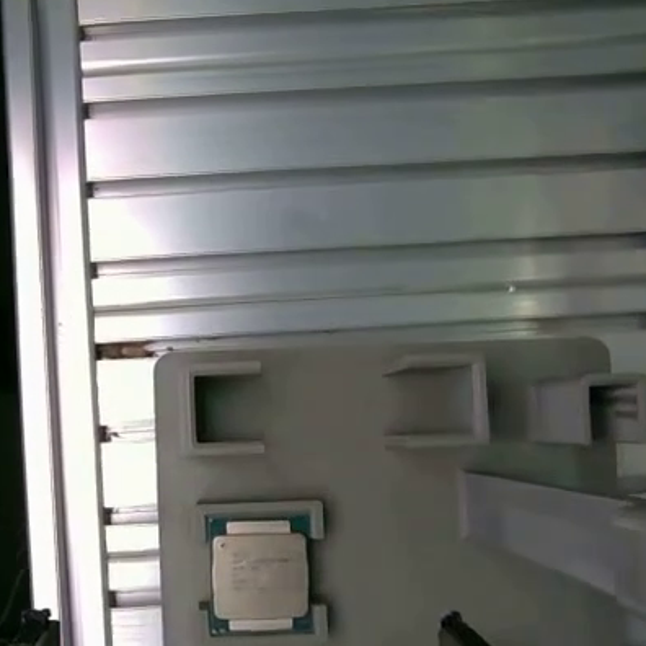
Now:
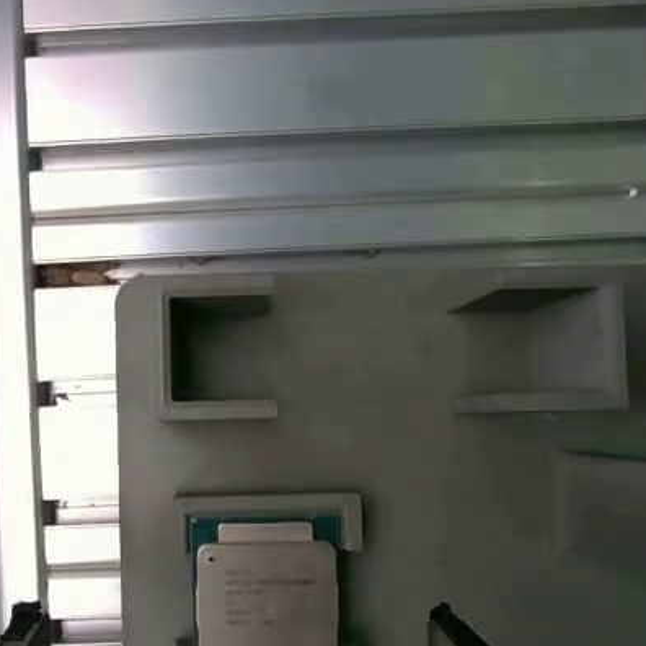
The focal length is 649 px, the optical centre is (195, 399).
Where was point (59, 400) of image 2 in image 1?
[113, 437]
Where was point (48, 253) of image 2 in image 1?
[105, 336]
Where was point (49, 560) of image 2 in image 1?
[109, 549]
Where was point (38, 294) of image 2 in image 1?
[99, 364]
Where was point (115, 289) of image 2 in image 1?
[152, 361]
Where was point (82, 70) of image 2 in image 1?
[126, 208]
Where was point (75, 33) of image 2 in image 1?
[121, 181]
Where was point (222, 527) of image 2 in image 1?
[229, 524]
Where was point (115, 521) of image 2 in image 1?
[155, 521]
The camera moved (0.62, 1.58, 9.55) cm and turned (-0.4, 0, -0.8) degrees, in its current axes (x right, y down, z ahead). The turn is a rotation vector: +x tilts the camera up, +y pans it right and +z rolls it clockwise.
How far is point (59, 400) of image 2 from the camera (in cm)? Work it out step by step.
In image 1: (113, 437)
Lens distortion: small
Without the rotation = (113, 437) rotated by (0.4, 0, 0.8) degrees = (113, 431)
Parallax in x = 113 − 59 = 54 px
Pixels from centre = 113 − 195 = -82 px
Depth = (focal length × move right − pixels from centre × move ahead) ÷ parallax = (649 × 0.62 − (-82) × 9.55) ÷ 54 = (402.38 − (-783.1)) ÷ 54 = 1185.48 ÷ 54 = 22.0 cm
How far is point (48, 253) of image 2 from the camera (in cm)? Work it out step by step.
In image 1: (105, 336)
Lens distortion: small
Without the rotation = (105, 336) rotated by (0.4, 0, 0.8) degrees = (106, 330)
Parallax in y = 330 − 253 = 77 px
Pixels from centre = 330 − 399 = -69 px
Depth = (focal length × move down − pixels from centre × move ahead) ÷ parallax = (649 × 1.58 − (-69) × 9.55) ÷ 77 = (1025.42 − (-658.95)) ÷ 77 = 1684.37 ÷ 77 = 21.9 cm
